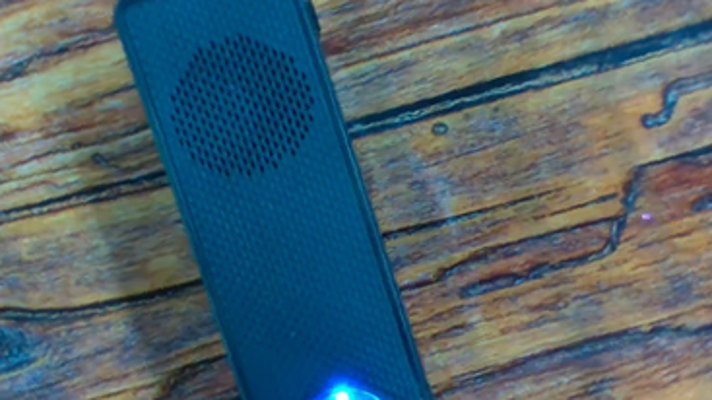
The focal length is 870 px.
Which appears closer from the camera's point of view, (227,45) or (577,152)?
(227,45)

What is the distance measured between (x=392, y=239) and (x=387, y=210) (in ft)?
0.04

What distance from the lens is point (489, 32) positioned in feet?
1.08

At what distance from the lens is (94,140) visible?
339 millimetres

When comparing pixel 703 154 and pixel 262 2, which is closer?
pixel 262 2

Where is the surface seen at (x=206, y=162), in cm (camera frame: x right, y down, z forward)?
(-4.8, -1.2, 27.9)

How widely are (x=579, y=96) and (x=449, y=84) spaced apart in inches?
1.92

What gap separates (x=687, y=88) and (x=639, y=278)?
0.07 metres

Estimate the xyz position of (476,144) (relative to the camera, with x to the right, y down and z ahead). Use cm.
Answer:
(4.6, -2.1, 33.2)

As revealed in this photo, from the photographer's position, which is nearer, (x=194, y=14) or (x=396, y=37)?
(x=194, y=14)

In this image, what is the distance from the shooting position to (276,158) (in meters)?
0.28

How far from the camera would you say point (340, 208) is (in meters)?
0.28

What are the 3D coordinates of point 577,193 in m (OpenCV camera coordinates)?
(0.084, -0.003, 0.332)

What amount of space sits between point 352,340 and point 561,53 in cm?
13.5

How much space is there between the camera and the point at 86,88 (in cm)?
33.7

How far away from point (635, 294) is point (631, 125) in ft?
0.21

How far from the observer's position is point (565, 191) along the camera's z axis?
0.33 metres

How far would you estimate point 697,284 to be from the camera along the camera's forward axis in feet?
1.09

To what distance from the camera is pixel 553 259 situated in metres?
0.33

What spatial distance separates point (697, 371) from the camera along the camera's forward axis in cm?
33.4

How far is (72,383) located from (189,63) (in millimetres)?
147
